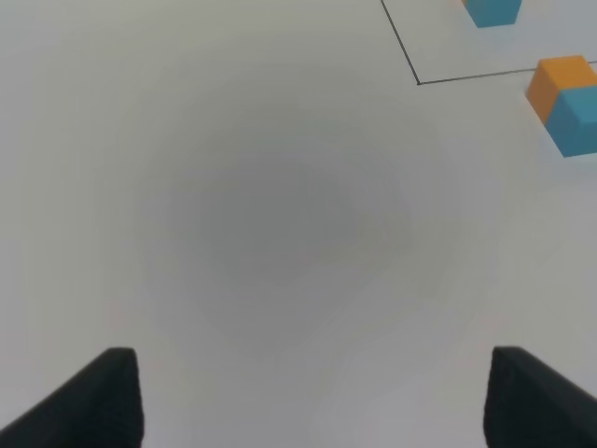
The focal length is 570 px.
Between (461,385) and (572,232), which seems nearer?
(461,385)

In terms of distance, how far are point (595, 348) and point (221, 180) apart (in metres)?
0.287

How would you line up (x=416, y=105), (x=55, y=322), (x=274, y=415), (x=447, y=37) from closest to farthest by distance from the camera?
1. (x=274, y=415)
2. (x=55, y=322)
3. (x=416, y=105)
4. (x=447, y=37)

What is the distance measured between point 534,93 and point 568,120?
0.168ft

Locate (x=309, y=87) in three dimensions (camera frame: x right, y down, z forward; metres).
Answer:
(0.011, -0.121, 0.514)

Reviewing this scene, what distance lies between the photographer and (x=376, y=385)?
0.350m

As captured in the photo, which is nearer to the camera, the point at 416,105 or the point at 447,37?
the point at 416,105

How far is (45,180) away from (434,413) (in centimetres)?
33.7

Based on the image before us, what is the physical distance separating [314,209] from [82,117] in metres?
0.226

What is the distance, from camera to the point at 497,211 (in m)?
0.426

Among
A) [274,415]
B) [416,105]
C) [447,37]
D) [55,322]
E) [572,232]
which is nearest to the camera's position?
[274,415]

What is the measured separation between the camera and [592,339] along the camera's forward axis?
365 millimetres

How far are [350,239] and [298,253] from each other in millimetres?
39

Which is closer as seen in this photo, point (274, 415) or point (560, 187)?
point (274, 415)

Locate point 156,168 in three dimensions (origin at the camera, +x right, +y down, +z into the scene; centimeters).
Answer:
(-11.4, -4.2, 46.0)

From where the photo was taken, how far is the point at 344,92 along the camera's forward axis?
1.665 ft

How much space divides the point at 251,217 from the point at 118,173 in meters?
0.118

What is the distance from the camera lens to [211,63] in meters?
0.536

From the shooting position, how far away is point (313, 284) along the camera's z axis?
393mm

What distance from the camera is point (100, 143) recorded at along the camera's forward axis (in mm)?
477

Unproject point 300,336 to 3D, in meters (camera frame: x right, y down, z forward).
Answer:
(0.002, 0.075, 0.370)

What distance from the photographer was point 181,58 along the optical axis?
54.0 centimetres

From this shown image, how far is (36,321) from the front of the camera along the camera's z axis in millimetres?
381
